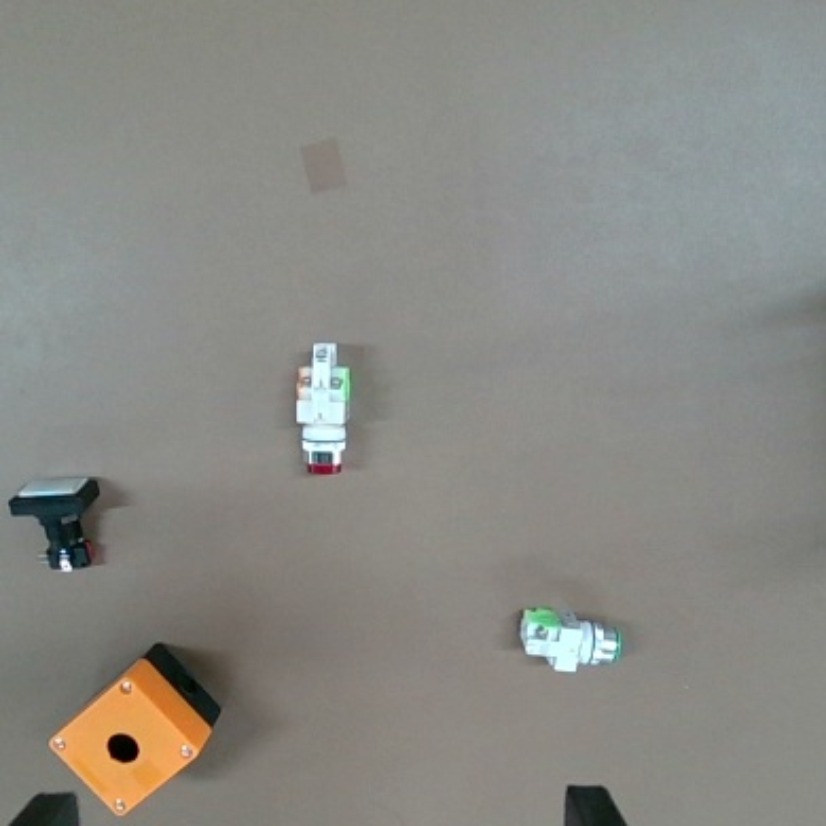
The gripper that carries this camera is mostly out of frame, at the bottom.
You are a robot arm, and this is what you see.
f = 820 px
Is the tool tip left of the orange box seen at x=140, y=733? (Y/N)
N.

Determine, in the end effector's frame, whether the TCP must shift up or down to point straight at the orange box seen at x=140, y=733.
Down.

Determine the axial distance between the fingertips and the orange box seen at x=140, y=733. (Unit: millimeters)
366 mm.

